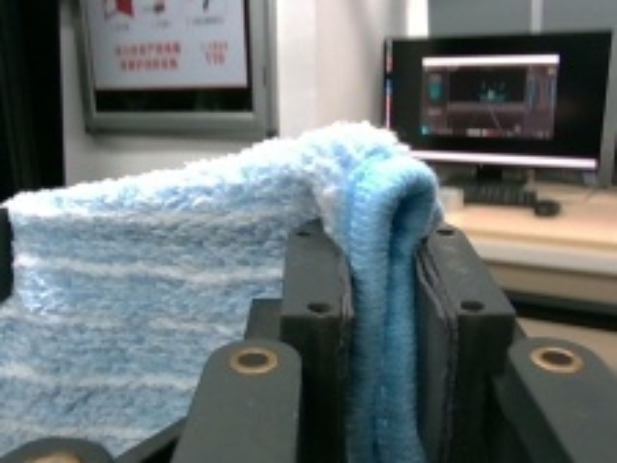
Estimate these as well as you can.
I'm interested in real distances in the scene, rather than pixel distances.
The spot at (171, 234) and the spot at (574, 179) are 1.75 meters apart.
Of the spot at (601, 201) and the spot at (171, 234), the more remote from the camera is the spot at (601, 201).
The straight-line distance between the spot at (100, 258) and the spot at (97, 138) is 1.71 meters.
Seen from the camera, the spot at (28, 415) lies at a depth of 0.16 meters.
Seen from the camera, the spot at (97, 138) lies at a depth of 1.74 meters.
The distance separating the spot at (536, 127) and the spot at (601, 201) is roughly 0.26 meters.
The depth at the spot at (100, 258) is 0.15 meters.
The camera is separated from the spot at (536, 127) by 1.58 meters.
